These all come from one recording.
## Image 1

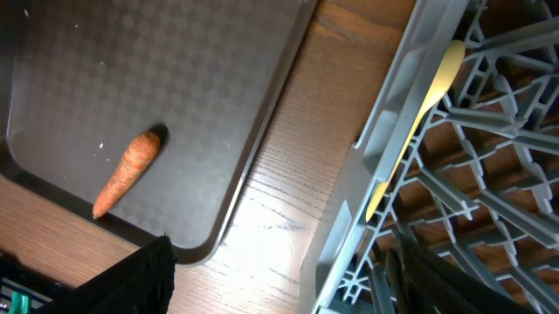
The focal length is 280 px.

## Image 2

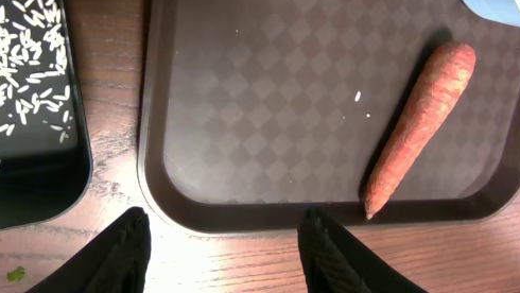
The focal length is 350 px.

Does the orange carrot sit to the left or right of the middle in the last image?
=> Right.
